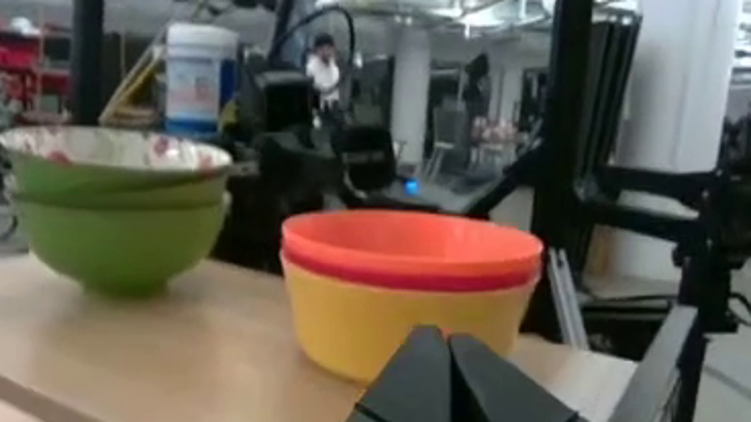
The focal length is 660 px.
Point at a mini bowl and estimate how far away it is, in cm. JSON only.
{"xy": [123, 249], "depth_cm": 34.3}
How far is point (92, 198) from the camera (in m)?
0.33
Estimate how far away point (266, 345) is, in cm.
32.6
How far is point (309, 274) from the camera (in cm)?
26.5
